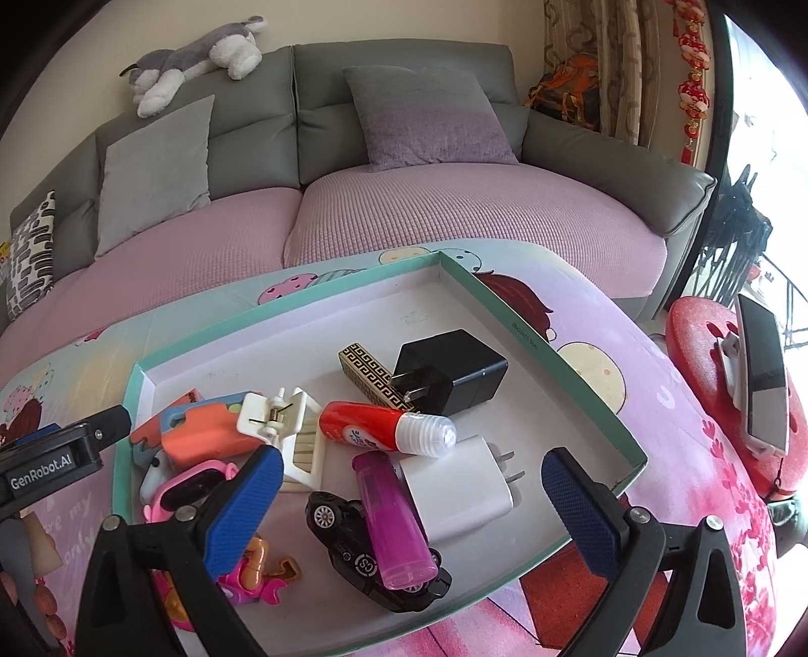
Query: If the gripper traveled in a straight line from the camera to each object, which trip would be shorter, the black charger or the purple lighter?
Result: the purple lighter
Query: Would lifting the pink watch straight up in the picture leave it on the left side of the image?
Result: yes
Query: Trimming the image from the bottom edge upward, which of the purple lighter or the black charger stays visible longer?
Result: the black charger
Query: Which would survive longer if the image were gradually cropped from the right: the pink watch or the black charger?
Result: the pink watch
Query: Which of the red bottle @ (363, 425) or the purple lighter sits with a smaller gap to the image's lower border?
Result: the purple lighter
